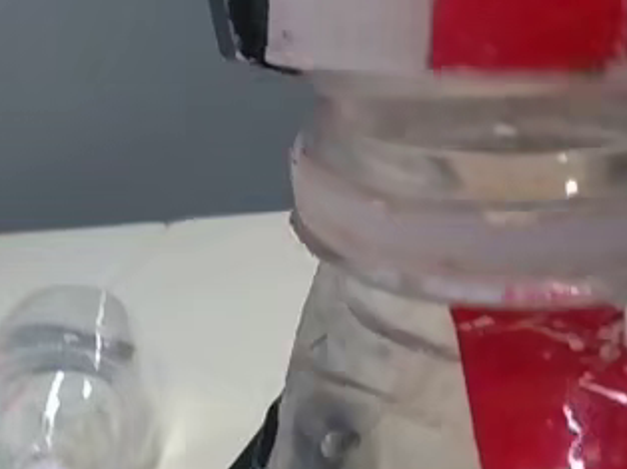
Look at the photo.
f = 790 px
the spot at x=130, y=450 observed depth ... 33.1 cm
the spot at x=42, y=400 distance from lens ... 29.8 cm
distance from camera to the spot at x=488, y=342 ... 5.6 cm
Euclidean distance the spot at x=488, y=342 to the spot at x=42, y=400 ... 27.0 cm
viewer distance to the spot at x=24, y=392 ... 30.1 cm
